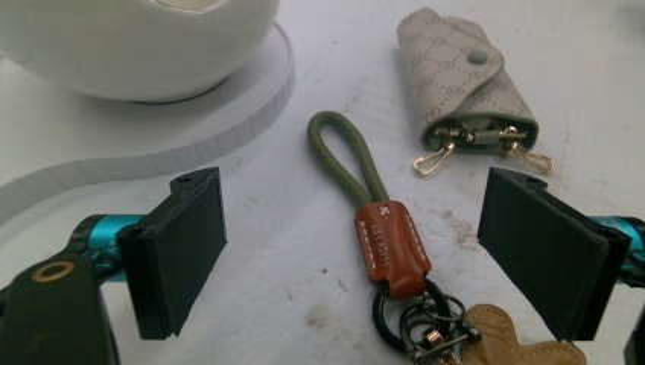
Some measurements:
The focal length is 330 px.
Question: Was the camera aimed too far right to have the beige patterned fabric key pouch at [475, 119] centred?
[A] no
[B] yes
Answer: A

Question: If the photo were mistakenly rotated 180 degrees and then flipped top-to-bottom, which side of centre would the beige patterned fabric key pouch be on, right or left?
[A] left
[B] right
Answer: A

